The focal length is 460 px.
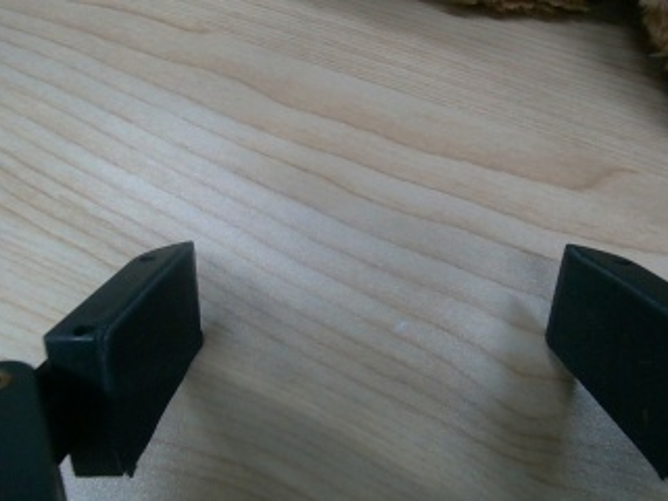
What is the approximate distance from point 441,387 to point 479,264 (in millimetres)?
32

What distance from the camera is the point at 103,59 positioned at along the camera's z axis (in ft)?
0.478

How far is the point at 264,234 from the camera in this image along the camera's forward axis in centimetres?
11.7

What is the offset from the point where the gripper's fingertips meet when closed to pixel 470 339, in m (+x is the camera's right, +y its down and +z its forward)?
(0.024, 0.014, -0.008)

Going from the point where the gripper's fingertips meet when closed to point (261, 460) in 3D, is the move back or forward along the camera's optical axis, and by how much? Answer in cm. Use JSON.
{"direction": "back", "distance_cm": 1.9}

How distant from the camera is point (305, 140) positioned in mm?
131

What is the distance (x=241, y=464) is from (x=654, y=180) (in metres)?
0.128

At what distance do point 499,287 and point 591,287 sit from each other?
0.032m

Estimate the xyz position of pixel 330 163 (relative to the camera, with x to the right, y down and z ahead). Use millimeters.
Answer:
(-1, -24, 127)

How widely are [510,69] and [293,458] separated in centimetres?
12.9

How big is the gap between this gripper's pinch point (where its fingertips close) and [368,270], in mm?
2

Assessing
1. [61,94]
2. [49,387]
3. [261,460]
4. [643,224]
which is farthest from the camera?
[61,94]

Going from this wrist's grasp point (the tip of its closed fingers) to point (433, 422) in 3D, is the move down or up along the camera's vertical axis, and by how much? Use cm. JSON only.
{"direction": "down", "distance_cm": 3.0}

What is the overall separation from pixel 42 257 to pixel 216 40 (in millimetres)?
87

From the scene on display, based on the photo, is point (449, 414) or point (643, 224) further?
point (643, 224)

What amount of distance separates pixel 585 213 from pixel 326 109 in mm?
77

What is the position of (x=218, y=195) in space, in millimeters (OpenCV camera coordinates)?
(-31, -15, 122)

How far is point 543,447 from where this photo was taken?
9.4 centimetres

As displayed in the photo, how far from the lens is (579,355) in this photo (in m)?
0.082

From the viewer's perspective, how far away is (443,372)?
10.1 centimetres

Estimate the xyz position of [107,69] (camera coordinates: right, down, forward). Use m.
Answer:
(-0.073, -0.058, 0.144)

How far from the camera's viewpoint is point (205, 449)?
94mm

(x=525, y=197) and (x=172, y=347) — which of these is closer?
(x=172, y=347)

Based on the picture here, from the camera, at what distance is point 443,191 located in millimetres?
123

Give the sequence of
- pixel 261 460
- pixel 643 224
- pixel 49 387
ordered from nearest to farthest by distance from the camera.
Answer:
pixel 49 387 → pixel 261 460 → pixel 643 224

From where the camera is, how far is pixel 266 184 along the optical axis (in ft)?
0.407

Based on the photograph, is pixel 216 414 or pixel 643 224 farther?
pixel 643 224
